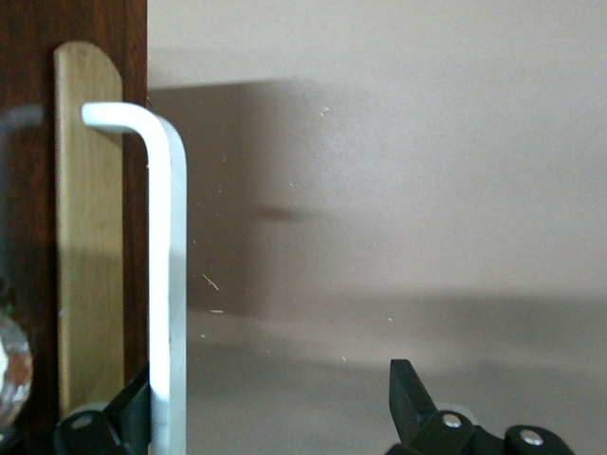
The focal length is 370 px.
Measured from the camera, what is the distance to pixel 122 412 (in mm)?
114

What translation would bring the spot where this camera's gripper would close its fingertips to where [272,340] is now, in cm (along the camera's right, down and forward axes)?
(-1.5, 1.9, 10.8)

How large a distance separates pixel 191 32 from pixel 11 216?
0.215 m

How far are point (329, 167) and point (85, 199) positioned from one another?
161mm

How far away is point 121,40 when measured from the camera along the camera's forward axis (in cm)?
15.0

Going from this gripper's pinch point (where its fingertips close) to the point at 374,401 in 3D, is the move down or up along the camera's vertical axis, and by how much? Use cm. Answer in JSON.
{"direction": "down", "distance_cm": 5.8}

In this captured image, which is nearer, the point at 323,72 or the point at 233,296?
the point at 323,72

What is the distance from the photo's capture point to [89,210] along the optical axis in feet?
0.432

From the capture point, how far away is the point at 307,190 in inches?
10.25

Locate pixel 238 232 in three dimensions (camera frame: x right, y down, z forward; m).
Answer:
(-0.050, 0.001, 0.273)

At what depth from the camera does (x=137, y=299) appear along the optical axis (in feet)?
0.523

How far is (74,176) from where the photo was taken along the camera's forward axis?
0.126m

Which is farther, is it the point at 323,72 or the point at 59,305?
the point at 323,72

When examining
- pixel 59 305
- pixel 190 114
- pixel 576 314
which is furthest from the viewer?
pixel 190 114

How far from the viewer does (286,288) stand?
0.879 ft

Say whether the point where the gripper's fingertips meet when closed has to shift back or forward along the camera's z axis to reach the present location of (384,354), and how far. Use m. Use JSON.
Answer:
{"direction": "forward", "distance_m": 0.092}

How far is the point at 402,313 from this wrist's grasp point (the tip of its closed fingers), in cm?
11.6

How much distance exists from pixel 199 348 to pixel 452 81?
264 millimetres

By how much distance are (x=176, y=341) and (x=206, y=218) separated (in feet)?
0.545

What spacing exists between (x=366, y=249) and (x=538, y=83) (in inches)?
5.86

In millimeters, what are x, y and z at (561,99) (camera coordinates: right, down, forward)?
(156, -82, 224)

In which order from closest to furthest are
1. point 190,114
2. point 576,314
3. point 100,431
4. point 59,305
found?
point 100,431, point 59,305, point 576,314, point 190,114

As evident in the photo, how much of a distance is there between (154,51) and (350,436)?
0.323m

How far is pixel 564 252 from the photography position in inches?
8.98

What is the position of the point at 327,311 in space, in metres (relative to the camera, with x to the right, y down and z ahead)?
(0.015, 0.057, 0.263)

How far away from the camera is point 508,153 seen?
0.232 meters
